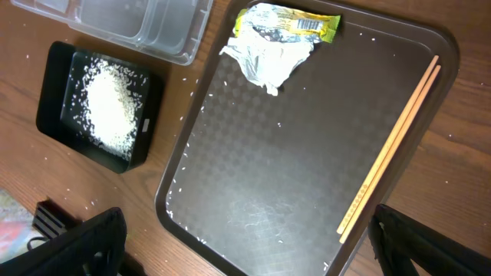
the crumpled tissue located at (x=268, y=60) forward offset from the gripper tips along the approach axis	28 centimeters.
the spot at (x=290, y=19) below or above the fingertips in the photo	Above.
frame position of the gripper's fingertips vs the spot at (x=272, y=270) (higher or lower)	Higher.
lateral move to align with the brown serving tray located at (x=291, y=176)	7 centimeters right.
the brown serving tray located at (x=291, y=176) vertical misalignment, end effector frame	12 centimeters down.
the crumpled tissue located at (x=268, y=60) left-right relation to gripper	Right.
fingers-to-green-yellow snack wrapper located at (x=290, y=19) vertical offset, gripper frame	8 centimeters up.
